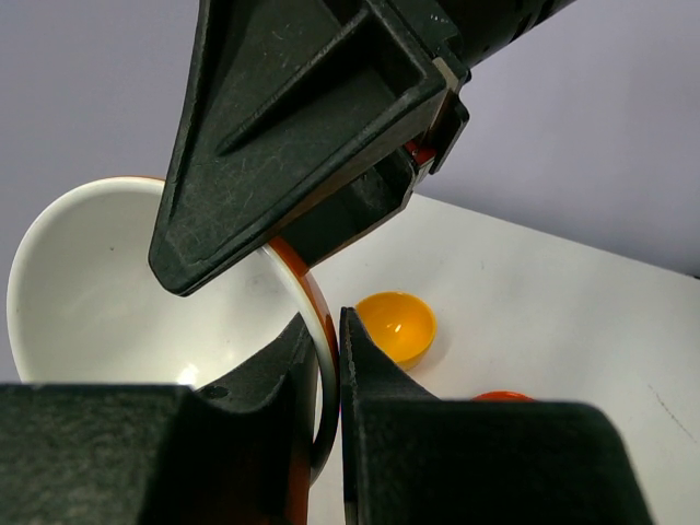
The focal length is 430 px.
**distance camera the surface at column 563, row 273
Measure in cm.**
Its depth is about 63.7 centimeters.

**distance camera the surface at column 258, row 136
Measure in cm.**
Its depth is about 10.2 centimeters.

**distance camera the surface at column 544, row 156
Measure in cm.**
Its depth is about 66.7 centimeters.

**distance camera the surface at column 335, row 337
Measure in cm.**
Its depth is about 11.7 centimeters.

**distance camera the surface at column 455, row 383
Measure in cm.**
Its depth is about 52.7 centimeters.

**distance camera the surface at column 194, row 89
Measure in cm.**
Its depth is about 10.3 centimeters.

